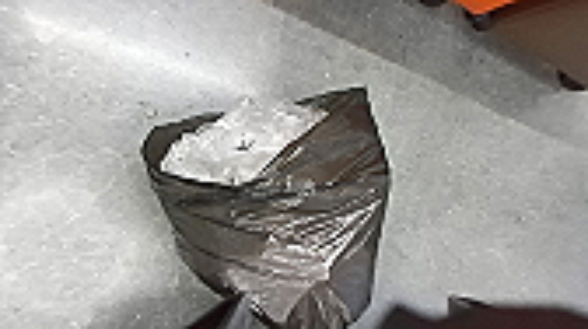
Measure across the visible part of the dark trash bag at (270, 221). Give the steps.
Actual size ~ 25.8 cm
Edge pixels: (177, 238), (387, 201)
Size in the image = sqrt((387 - 177)**2 + (238 - 201)**2) = 213 px
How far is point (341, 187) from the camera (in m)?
0.363
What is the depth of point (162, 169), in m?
0.352
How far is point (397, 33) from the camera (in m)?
0.697
